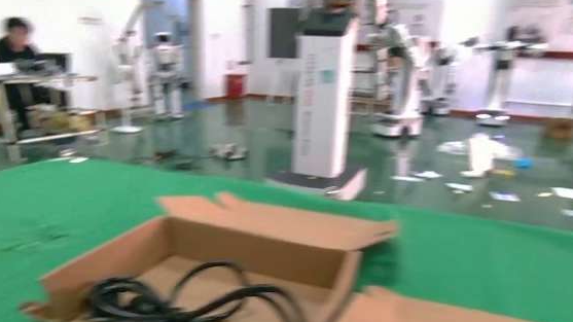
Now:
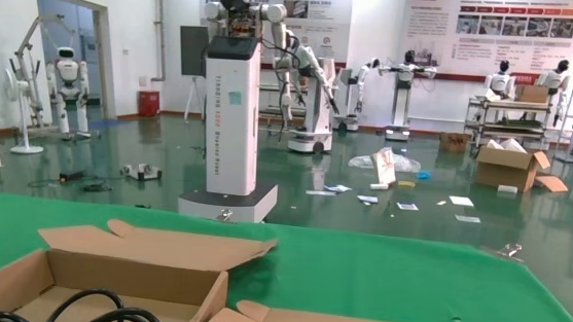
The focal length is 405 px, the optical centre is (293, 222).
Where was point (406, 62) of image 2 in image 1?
[509, 39]
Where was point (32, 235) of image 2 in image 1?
[145, 203]
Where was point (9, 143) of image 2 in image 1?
[112, 123]
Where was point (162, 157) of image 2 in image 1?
[246, 139]
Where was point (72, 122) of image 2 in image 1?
[166, 104]
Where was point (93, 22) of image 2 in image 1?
[187, 7]
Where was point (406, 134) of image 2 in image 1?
[504, 119]
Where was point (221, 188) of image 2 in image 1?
[308, 170]
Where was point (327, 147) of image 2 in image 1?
[416, 131]
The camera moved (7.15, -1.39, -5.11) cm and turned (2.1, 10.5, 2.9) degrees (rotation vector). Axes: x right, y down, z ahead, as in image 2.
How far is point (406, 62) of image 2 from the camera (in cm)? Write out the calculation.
Match in image 1: (509, 39)
Lens distortion: small
Corrected for the turn = (509, 39) rotated by (-2.1, -10.5, -2.9) degrees = (411, 61)
Disparity in x = 411 - 406 = 5 px, too small to triangulate
Depth by eye ≈ 640.8 cm
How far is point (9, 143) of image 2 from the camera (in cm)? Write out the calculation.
Match in image 1: (112, 123)
Lens distortion: small
Corrected for the turn = (112, 123) rotated by (-2.1, -10.5, -2.9) degrees = (11, 141)
Disparity in x = 11 - 9 = 2 px, too small to triangulate
Depth by eye ≈ 518.6 cm
